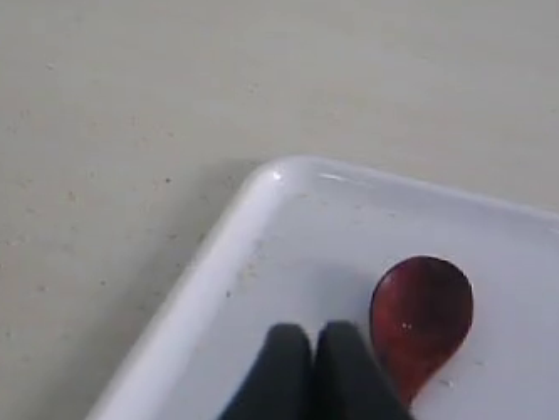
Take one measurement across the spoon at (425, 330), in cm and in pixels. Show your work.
Actual size ~ 4.2 cm
Edges: (376, 288), (453, 354)
Size in the image = sqrt((453 - 376)**2 + (354 - 288)**2) = 101 px
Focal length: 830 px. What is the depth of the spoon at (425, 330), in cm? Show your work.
Distance = focal length * actual size / size in the image = 830 * 4.2 / 101 = 34.5 cm
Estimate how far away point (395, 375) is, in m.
0.32
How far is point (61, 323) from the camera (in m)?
0.34
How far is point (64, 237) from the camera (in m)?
0.38
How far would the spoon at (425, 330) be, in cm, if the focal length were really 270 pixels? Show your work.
Distance = focal length * actual size / size in the image = 270 * 4.2 / 101 = 11.2 cm
